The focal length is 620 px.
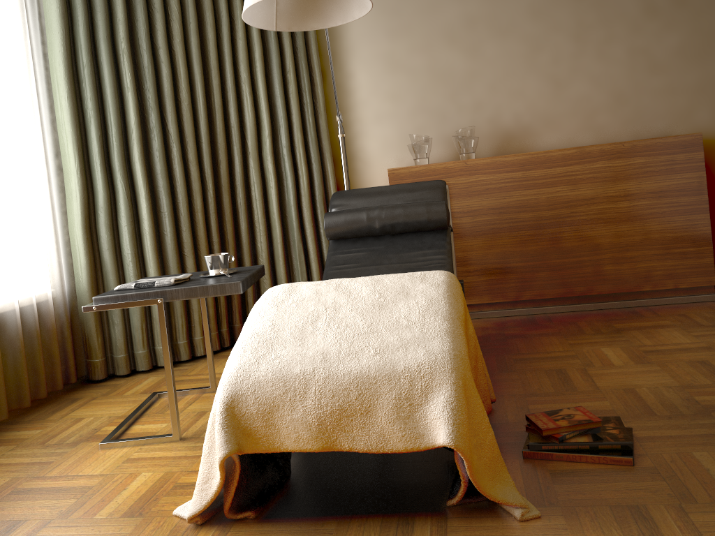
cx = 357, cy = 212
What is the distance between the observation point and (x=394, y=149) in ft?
12.9

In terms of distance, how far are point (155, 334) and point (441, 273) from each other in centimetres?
183

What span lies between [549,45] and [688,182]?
1.15 metres

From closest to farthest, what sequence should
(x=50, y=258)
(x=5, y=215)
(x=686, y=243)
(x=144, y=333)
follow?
1. (x=5, y=215)
2. (x=50, y=258)
3. (x=144, y=333)
4. (x=686, y=243)

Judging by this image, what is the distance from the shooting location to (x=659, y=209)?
329 cm

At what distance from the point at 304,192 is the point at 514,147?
1.33 meters

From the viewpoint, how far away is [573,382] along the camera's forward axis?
2253 millimetres

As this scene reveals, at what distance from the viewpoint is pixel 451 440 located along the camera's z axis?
1.33 metres

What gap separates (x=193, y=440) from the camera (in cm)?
210

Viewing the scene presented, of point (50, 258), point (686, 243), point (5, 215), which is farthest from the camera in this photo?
point (686, 243)

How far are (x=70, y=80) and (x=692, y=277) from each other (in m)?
3.31

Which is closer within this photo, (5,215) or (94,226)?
(5,215)

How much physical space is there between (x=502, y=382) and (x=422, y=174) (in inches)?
56.7

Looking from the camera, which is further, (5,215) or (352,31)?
(352,31)

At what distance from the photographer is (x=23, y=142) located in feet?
9.02

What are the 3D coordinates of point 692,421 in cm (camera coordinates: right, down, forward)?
(98, 61, 181)

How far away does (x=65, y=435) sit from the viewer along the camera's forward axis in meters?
2.29

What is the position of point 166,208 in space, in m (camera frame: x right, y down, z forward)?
(-0.98, -0.02, 3.15)

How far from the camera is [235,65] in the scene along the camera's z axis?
3517mm

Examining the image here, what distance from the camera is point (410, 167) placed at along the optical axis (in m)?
3.49

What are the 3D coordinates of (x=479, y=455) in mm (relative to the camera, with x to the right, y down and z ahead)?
(279, 557, 1415)

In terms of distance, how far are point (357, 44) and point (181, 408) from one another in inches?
97.8

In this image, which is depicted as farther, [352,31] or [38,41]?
[352,31]
